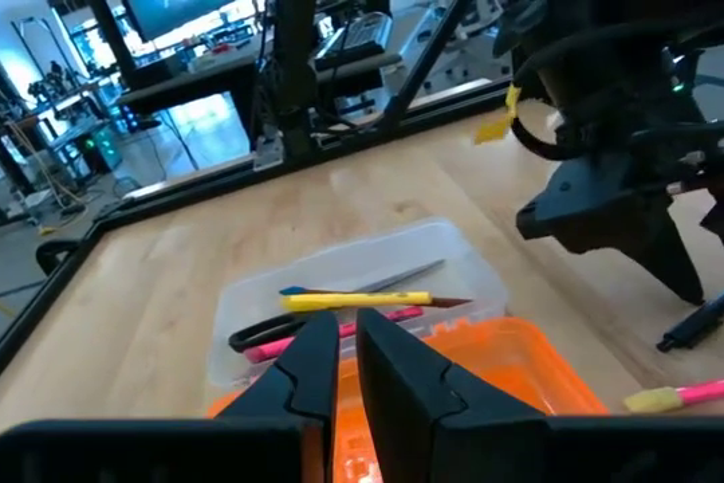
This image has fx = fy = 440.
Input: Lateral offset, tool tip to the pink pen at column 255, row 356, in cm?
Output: Just about 4.6 cm to the left.
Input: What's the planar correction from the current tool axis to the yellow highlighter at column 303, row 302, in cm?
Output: It's 1.0 cm to the left and 12.5 cm down in the gripper's frame.
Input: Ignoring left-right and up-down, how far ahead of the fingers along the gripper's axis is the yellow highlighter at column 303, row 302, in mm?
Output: 253 mm more.
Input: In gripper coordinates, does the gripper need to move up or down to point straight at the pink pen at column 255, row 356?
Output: To aim directly at the pink pen at column 255, row 356, the end effector must shift, in its own frame, down.
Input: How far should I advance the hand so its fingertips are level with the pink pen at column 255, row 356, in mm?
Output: About 185 mm, forward only.
